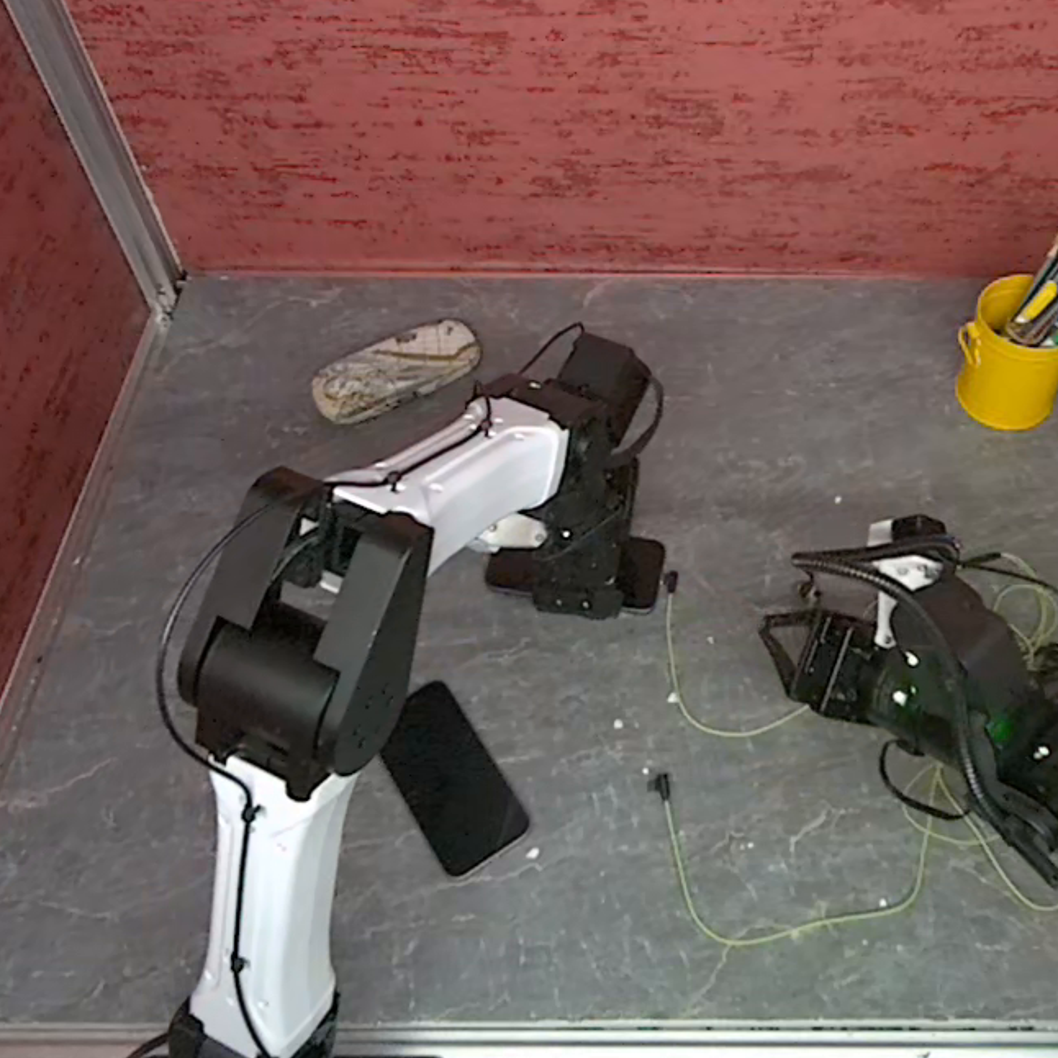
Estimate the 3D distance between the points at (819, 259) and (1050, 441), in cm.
30.6
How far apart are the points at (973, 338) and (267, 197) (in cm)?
70.8
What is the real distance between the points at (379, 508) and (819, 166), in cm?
69.6
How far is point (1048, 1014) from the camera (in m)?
0.808
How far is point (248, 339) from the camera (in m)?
1.191
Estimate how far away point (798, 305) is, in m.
1.226
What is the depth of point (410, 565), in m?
0.552
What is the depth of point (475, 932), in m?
0.835
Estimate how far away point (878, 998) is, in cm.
81.0
